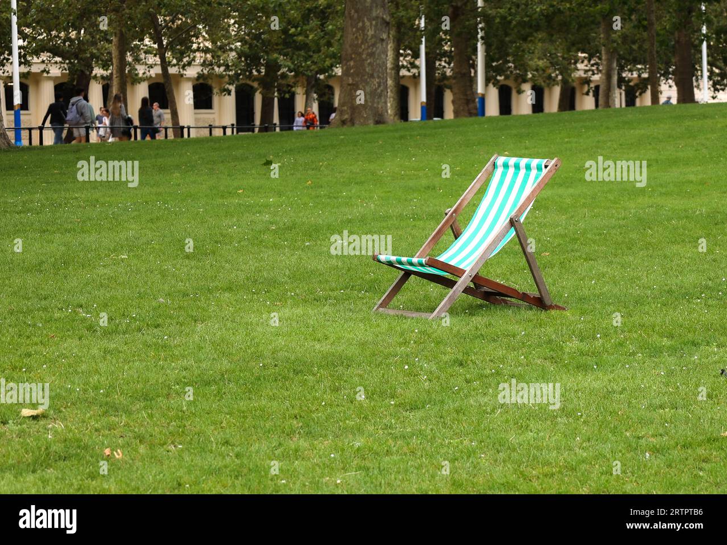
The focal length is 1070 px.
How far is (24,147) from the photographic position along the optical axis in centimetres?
2253

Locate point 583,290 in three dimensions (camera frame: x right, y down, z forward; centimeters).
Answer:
(189, 15, 922)

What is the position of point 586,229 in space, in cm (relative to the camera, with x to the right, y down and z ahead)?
(251, -49, 1208)

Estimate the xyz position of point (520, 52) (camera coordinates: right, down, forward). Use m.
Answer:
(5.82, -8.15, 39.64)

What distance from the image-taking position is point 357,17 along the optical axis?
80.0 ft

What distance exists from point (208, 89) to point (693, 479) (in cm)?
5405

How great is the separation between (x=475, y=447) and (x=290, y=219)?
8105 mm

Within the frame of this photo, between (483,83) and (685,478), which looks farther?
(483,83)

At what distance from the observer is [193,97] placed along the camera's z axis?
2203 inches

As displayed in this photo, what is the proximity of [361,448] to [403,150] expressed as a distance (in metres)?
14.6

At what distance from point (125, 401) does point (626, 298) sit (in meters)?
4.47

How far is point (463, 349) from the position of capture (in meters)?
7.22

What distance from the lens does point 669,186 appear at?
14901 millimetres

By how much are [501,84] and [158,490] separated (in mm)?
60189

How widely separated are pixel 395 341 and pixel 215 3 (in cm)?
2852

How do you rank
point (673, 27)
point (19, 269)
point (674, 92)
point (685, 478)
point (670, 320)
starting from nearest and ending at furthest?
point (685, 478)
point (670, 320)
point (19, 269)
point (673, 27)
point (674, 92)

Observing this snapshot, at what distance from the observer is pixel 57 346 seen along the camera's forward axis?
7378 mm

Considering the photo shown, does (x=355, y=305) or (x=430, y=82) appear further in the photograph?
(x=430, y=82)

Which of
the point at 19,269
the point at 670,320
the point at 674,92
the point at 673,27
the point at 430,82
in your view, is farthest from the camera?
the point at 674,92

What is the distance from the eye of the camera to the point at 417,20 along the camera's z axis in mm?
34911

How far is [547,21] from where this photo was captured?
33920mm

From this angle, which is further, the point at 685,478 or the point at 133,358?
the point at 133,358

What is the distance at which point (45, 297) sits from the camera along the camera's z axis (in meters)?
9.13
